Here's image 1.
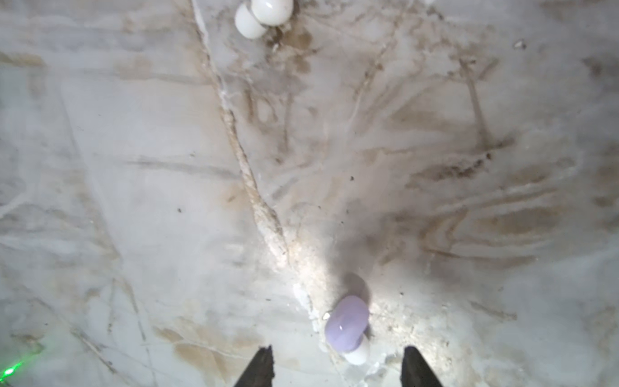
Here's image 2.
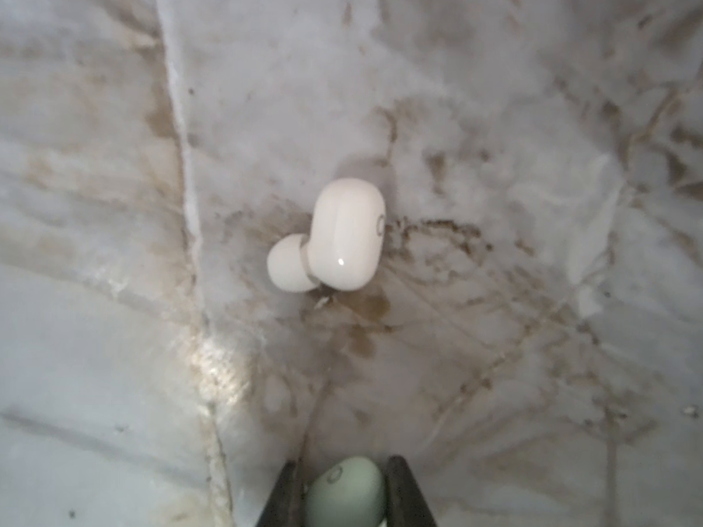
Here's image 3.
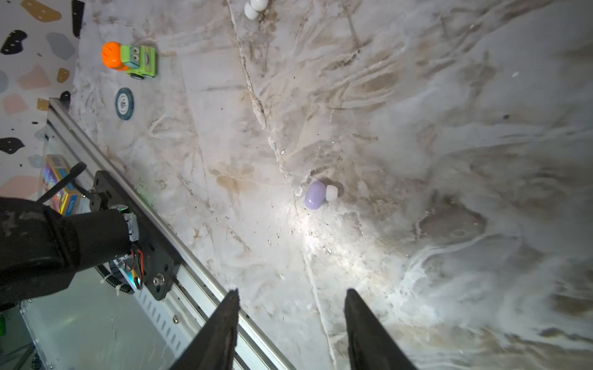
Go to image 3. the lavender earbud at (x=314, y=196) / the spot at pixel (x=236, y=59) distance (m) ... 0.145
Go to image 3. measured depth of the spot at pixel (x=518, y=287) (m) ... 0.124
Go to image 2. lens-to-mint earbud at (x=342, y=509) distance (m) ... 0.085
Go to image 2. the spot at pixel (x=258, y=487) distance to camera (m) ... 0.098
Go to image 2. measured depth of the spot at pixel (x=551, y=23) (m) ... 0.083
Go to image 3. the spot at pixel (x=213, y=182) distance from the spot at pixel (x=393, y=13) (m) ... 0.206
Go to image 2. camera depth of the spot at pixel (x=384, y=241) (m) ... 0.090
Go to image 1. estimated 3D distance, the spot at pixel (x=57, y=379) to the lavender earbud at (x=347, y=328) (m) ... 0.177
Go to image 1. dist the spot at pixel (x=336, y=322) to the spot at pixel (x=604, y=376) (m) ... 0.108
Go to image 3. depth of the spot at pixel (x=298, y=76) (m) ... 0.174
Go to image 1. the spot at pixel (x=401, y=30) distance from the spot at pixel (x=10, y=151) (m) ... 0.200
